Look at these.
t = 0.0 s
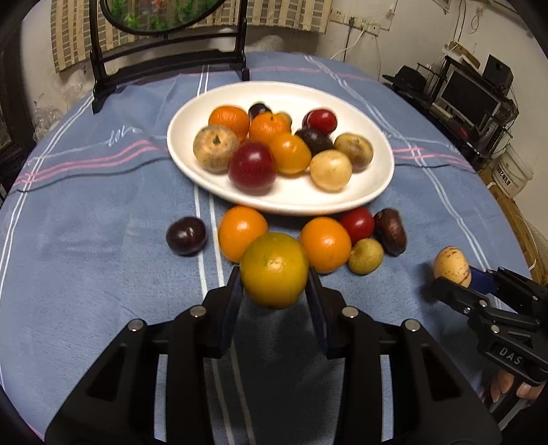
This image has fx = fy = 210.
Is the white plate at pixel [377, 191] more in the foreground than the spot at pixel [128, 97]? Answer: Yes
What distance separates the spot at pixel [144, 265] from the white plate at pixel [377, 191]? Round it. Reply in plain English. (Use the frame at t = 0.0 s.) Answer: That's roughly 20 cm.
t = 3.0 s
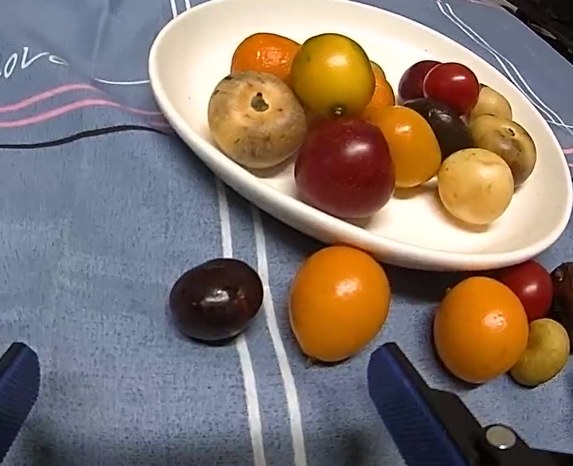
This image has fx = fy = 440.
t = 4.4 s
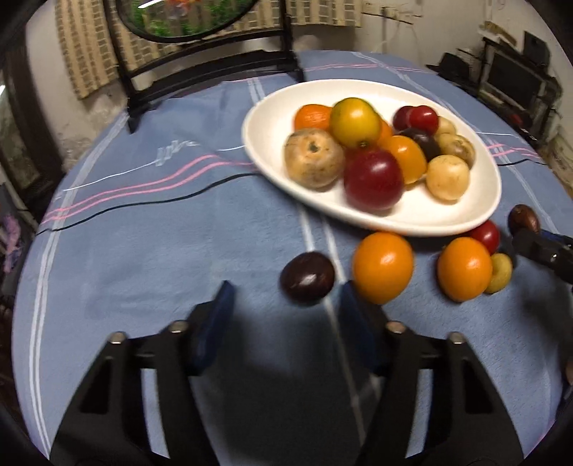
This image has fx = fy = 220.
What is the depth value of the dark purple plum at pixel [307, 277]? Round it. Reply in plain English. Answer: Roughly 11 cm from the viewpoint.
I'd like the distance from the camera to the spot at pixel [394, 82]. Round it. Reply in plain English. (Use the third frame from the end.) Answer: It's about 89 cm away.
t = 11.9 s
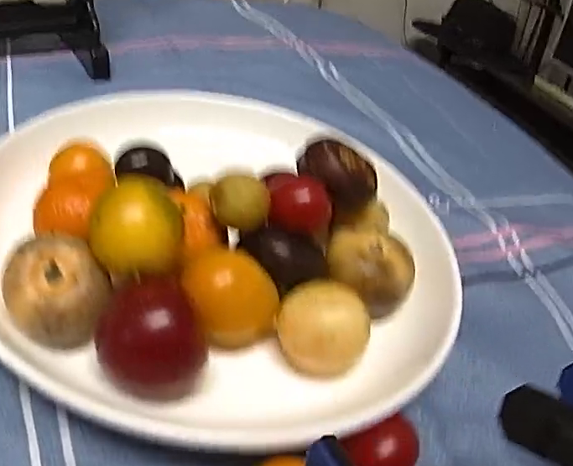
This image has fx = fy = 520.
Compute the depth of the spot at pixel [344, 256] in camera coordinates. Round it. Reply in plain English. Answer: 24 cm or so.
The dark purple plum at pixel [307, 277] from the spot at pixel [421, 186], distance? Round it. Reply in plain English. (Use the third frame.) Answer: I get 13 cm.
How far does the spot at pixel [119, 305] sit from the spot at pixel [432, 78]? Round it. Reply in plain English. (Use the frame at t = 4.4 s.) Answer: Estimated: 67 cm.
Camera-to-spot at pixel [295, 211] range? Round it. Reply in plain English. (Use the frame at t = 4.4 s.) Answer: The depth is 15 cm.
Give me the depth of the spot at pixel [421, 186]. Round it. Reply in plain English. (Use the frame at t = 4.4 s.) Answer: Around 16 cm.
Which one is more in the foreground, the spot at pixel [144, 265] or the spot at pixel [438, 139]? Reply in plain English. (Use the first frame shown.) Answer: The spot at pixel [144, 265] is closest.
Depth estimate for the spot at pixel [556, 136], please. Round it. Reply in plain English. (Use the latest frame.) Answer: The camera is 105 cm from the spot at pixel [556, 136].
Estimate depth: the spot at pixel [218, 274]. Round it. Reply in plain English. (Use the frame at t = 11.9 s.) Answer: 20 cm or so.
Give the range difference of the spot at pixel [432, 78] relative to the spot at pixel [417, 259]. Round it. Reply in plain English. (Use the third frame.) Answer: Close to 22 cm.
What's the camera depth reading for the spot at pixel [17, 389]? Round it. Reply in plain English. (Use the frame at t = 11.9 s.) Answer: It's about 17 cm away.
